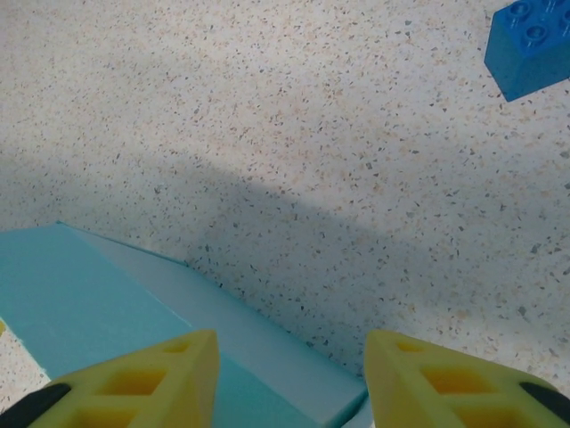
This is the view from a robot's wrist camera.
### 6.3 centimetres forward along the gripper axis — would that still leave it short of the small blue brick? Return a boolean.
True

### What left/right and up/down correction puts the small blue brick dead ahead of the jaws? No need to be exact.
Move 11 centimetres right and 7 centimetres up.

